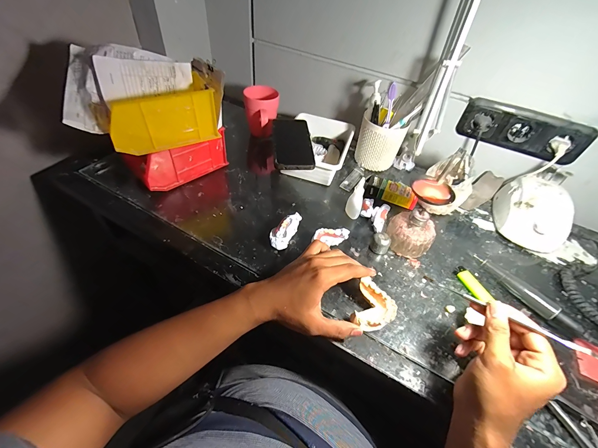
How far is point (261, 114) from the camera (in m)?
0.617
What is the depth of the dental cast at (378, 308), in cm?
38.0
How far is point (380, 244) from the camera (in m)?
0.464
